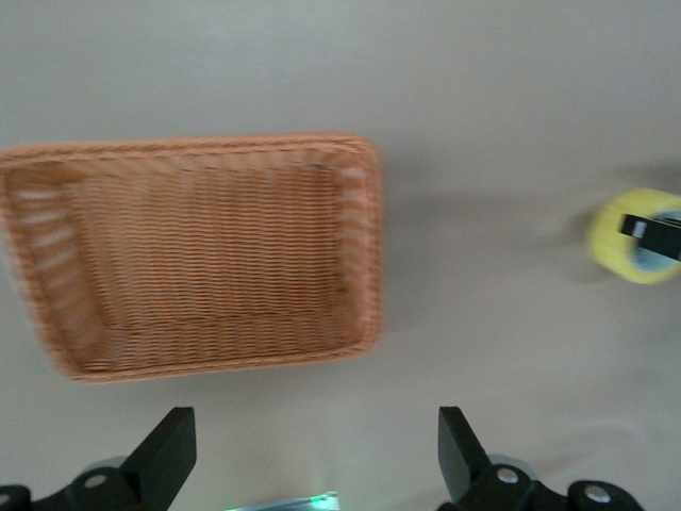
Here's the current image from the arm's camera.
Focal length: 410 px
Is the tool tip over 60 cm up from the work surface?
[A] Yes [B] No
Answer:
B
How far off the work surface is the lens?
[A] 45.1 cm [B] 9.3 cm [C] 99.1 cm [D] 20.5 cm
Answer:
A
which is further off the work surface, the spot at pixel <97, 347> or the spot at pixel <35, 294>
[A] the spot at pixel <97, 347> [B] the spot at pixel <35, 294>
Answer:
B
